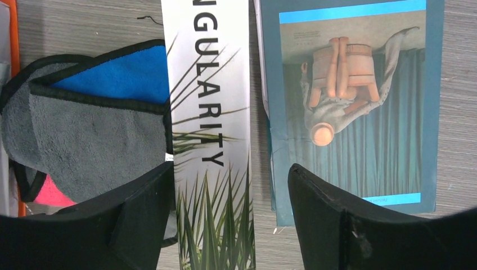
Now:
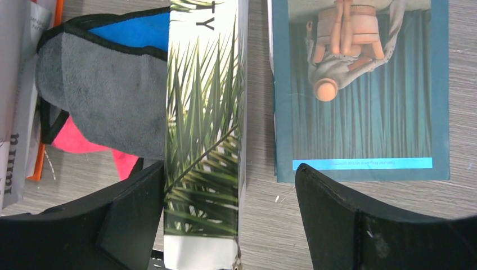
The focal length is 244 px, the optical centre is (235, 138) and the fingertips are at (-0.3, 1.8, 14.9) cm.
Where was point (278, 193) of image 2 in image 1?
[276, 226]
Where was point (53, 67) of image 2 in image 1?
[22, 128]
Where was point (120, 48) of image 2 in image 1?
[98, 101]
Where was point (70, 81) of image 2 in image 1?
[46, 148]
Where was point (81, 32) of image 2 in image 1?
[50, 91]
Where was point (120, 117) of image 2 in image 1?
[109, 180]
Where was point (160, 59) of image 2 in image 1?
[145, 112]
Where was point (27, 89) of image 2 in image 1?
out of view
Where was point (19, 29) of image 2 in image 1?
out of view
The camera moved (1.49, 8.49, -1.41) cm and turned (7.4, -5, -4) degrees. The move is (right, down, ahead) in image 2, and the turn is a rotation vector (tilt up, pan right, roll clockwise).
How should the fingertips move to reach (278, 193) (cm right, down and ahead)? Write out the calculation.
Match in image 1: (276, 226)
Lens distortion: small
Without the rotation = (276, 226) rotated by (-7.4, 5, 4) degrees = (293, 269)
Parallax in y = 269 − 193 = 76 px
Pixels from centre = 269 − 138 = 131 px
Depth = (focal length × move down − pixels from centre × move ahead) ÷ parallax = (244 × 8.49 − 131 × (-1.41)) ÷ 76 = (2071.56 − (-184.71)) ÷ 76 = 2256.27 ÷ 76 = 29.7 cm
Right of the camera = (x − centre x) × depth ÷ focal length = (278 − 235) × 29.7 ÷ 244 = 5.2 cm
Down from the camera = (y − centre y) × depth ÷ focal length = (193 − 138) × 29.7 ÷ 244 = 6.7 cm
From the fingertips = (right, down, depth) − fingertips = (5.2, 6.7, 29.7) − (-0.3, 1.8, 14.9) = (5.5, 4.9, 14.8) cm
If I closed now, would that point be between the fingertips? no
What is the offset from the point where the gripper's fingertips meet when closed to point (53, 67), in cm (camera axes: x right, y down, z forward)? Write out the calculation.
Match in image 1: (22, 128)
Lens distortion: small
Without the rotation = (22, 128) rotated by (-7.4, 5, 4) degrees = (57, 146)
Parallax in y = 146 − 67 = 79 px
Pixels from centre = 146 − 138 = 8 px
Depth = (focal length × move down − pixels from centre × move ahead) ÷ parallax = (244 × 8.49 − 8 × (-1.41)) ÷ 79 = (2071.56 − (-11.28)) ÷ 79 = 2082.84 ÷ 79 = 26.4 cm
Right of the camera ≈ -20.0 cm
Down from the camera ≈ -7.7 cm
From the fingertips = (right, down, depth) − fingertips = (-20.0, -7.7, 26.4) − (-0.3, 1.8, 14.9) = (-19.7, -9.5, 11.5) cm
If I closed now, would that point be between the fingertips? no
